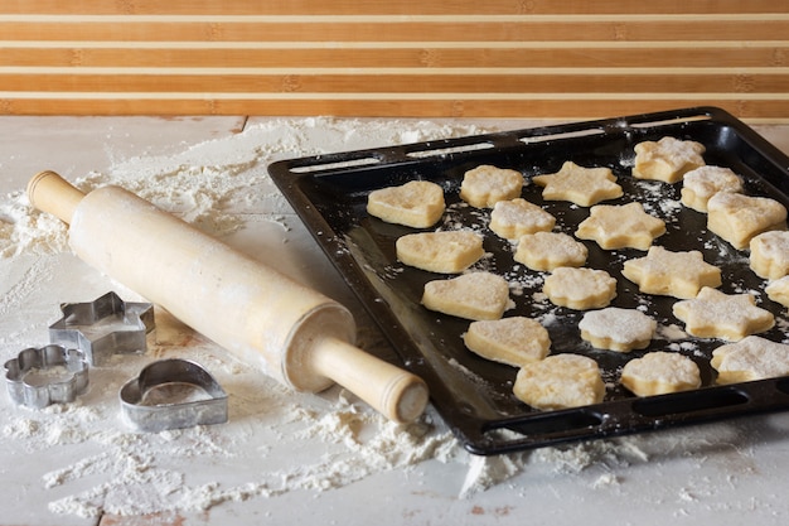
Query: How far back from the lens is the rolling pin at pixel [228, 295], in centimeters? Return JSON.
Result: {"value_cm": 120.7}
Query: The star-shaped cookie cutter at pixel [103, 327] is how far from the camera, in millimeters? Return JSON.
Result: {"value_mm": 1285}
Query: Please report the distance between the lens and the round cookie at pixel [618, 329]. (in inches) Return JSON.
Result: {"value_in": 48.8}
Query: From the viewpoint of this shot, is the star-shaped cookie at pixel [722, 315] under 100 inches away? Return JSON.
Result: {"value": true}
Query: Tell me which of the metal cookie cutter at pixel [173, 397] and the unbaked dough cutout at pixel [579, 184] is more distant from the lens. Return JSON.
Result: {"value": "unbaked dough cutout"}
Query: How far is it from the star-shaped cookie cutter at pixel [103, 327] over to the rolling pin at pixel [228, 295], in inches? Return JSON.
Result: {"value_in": 4.9}
